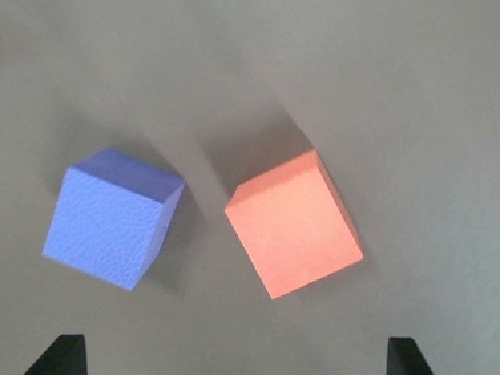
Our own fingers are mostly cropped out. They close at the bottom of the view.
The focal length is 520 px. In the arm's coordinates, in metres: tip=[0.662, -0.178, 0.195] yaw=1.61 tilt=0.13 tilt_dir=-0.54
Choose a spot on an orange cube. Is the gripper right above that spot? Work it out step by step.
Orange cube: pixel (295, 224)
Spot straight below the gripper: (267, 232)
Gap right in the image ≈ 0.016 m
Gap up in the image ≈ 0.005 m
Image right, in the arm's axes = (cos(yaw), sin(yaw)) = (cos(1.61), sin(1.61)) = (-0.039, 0.999)
Image up, in the arm's axes = (-sin(yaw), cos(yaw)) = (-0.999, -0.039)
Move = gap right × image right + gap up × image up = 0.016 × (-0.039, 0.999) + 0.005 × (-0.999, -0.039) = (-0.006, 0.016) m
New position = tip + move = (0.662, -0.178) + (-0.006, 0.016) = (0.656, -0.162) m
Length of the move = √((-0.006)² + 0.016²) = 0.017 m
Lined up (within 0.02 m)? 0.017 < 0.02, so yes
